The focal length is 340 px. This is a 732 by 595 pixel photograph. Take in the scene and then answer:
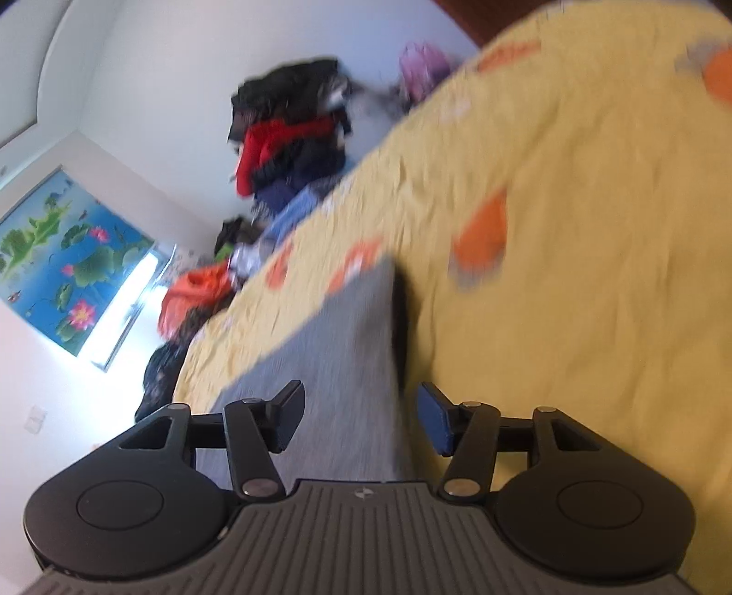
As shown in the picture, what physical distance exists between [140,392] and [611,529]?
2543 mm

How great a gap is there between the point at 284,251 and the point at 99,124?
3129mm

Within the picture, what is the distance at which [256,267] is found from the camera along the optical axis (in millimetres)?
1019

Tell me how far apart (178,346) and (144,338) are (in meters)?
1.533

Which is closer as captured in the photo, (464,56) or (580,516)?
(580,516)

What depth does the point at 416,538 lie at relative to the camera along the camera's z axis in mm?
43

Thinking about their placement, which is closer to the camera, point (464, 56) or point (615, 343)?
point (615, 343)

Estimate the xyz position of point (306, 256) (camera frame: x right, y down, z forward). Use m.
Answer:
(-0.105, -0.072, 0.600)

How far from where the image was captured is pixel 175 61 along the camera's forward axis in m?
1.841

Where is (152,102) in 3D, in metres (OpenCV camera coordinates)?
(-1.742, -1.621, 2.073)

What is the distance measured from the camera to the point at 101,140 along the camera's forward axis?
90.61 inches

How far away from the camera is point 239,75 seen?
6.438ft

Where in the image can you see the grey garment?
(339, 358)

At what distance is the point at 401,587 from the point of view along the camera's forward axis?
0.109 ft

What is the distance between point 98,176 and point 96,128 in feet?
1.750

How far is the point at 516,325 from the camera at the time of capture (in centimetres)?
17.5

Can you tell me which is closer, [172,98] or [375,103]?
[375,103]

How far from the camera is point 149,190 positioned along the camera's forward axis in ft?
8.720
